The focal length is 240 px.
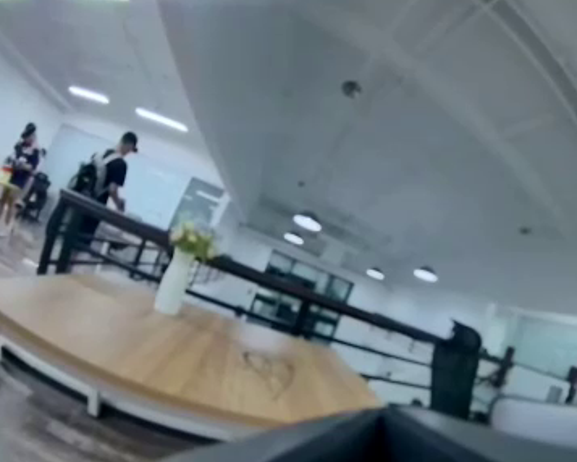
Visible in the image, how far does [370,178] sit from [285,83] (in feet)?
7.053

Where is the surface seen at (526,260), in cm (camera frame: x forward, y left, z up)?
(355.8, -498.3, -39.3)

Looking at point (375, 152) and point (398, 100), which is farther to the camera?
point (375, 152)

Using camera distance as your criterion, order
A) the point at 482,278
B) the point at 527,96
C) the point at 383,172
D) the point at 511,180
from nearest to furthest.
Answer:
the point at 527,96 < the point at 511,180 < the point at 383,172 < the point at 482,278

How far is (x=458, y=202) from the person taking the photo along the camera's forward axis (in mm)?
3682

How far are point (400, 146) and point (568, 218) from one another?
3.195 meters

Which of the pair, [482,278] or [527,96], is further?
[482,278]

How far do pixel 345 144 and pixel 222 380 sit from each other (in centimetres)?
392.2

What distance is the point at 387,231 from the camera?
557.4 centimetres

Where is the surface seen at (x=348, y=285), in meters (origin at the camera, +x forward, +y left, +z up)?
(7.177, -1.774, -1.637)

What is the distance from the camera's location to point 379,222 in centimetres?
537.7

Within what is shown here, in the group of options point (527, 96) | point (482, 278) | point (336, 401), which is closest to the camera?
point (336, 401)

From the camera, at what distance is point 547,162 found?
2050 mm

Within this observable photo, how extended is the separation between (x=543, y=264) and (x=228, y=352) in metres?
5.795

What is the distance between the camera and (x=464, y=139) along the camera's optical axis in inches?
104.36

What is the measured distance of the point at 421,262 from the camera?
19.275 feet

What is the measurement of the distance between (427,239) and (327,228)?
8.977 ft

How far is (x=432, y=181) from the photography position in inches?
142.58

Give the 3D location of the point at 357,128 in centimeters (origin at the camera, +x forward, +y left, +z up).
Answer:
(348.1, -93.0, 154.0)

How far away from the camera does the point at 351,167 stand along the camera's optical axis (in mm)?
4314

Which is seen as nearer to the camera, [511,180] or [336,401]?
[336,401]

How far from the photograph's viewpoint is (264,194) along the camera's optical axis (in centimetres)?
633.9

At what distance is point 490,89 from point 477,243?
3604 millimetres
